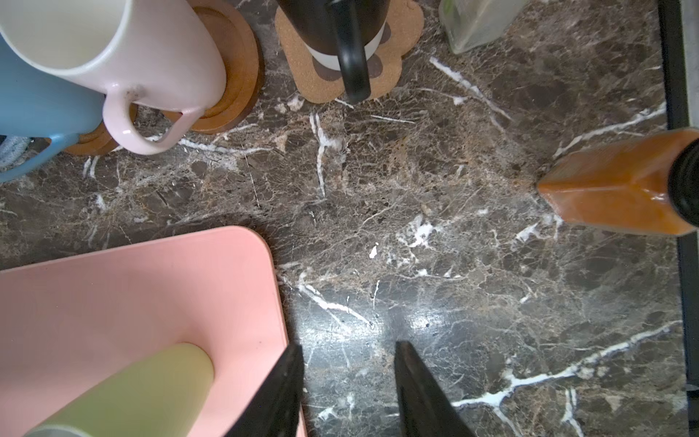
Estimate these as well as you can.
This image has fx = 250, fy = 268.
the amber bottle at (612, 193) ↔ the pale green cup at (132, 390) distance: 33.8 centimeters
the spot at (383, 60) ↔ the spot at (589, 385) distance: 32.7 centimeters
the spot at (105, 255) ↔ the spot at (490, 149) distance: 37.9 centimeters
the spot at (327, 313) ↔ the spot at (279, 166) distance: 14.0 centimeters
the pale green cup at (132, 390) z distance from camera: 17.3 centimeters
